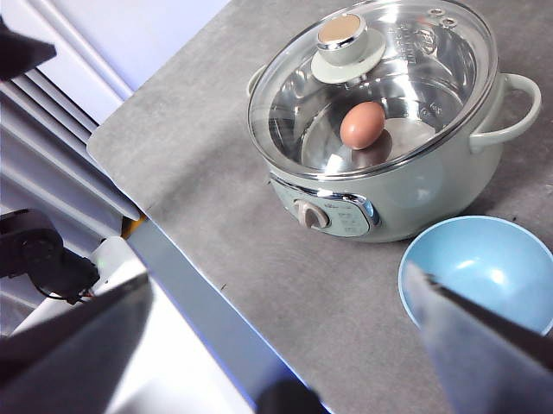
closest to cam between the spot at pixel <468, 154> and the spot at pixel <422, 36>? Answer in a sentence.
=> The spot at pixel <468, 154> is closer to the camera.
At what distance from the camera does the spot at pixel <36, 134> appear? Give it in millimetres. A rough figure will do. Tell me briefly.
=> Roughly 1420 mm from the viewpoint.
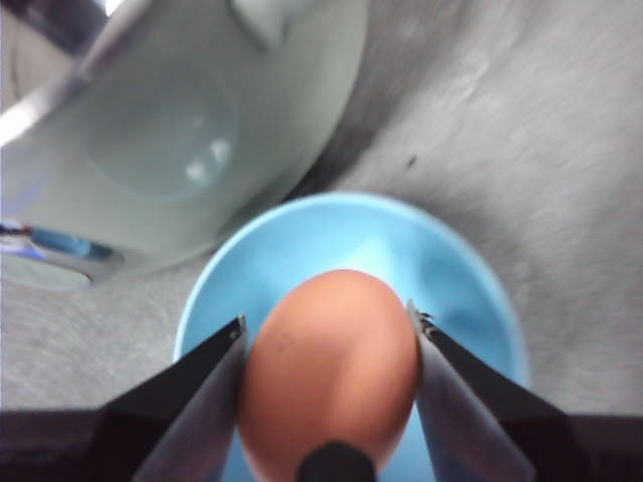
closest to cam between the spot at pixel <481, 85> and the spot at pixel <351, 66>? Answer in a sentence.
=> The spot at pixel <351, 66> is closer to the camera.
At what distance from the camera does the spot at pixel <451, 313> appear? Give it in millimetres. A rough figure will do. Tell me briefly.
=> Roughly 172 mm from the viewpoint.
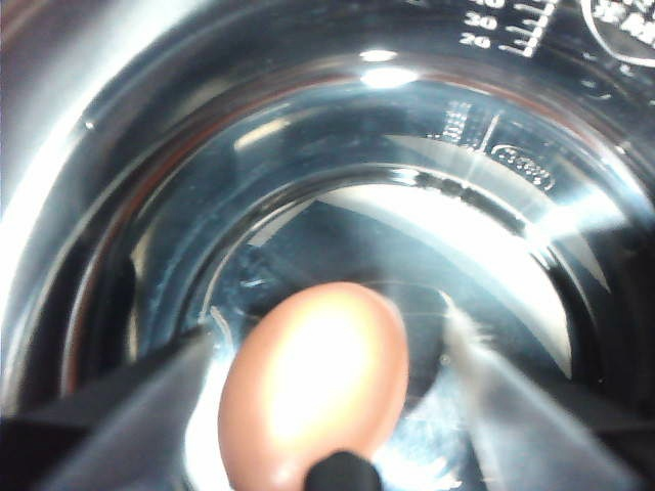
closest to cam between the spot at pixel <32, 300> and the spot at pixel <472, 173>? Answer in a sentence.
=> The spot at pixel <32, 300> is closer to the camera.
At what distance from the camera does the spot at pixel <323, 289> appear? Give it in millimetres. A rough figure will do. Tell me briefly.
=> Roughly 112 mm from the viewpoint.
